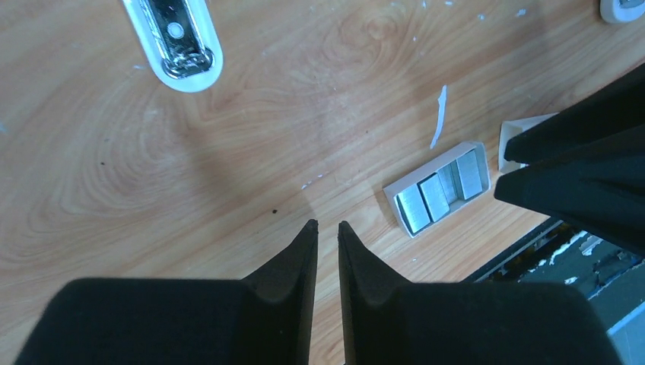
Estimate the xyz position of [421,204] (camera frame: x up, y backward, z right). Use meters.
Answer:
(-0.010, -0.173, 0.049)

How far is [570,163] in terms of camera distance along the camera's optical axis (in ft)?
0.41

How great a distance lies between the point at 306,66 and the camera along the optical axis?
149 millimetres

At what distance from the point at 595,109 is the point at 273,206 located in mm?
149

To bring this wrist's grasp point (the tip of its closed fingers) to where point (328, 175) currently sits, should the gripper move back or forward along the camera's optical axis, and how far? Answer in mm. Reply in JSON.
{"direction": "forward", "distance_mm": 19}

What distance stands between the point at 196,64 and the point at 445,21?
121mm

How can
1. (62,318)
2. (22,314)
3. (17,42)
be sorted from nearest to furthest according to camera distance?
(62,318) < (17,42) < (22,314)

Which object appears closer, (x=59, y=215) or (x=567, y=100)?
(x=59, y=215)

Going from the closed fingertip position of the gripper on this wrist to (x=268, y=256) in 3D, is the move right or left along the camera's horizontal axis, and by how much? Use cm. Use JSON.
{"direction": "left", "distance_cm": 3.0}

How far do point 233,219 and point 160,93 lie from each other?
64 mm

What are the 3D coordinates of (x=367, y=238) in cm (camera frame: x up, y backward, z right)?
(-3.0, -18.6, 2.2)

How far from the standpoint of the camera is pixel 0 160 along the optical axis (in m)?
0.12

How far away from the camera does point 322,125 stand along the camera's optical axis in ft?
0.52

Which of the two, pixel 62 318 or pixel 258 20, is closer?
pixel 62 318

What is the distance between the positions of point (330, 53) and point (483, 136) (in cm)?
10.3

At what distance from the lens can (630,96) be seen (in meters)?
0.13

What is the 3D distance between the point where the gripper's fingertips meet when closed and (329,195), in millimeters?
26

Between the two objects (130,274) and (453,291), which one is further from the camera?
(130,274)

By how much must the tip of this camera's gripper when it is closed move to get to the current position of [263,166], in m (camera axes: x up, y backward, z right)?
(0.028, -0.007, -0.030)

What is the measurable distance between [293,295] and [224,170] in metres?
0.10

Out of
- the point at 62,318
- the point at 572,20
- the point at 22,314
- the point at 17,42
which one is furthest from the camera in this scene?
the point at 572,20

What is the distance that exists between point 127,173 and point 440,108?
156 mm

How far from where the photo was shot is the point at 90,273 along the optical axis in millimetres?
145

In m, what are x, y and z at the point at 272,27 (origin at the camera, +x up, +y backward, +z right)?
(0.068, -0.140, -0.024)

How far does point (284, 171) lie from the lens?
160 millimetres

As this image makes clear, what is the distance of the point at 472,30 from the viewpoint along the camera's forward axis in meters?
0.17

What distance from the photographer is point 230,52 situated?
5.43 inches
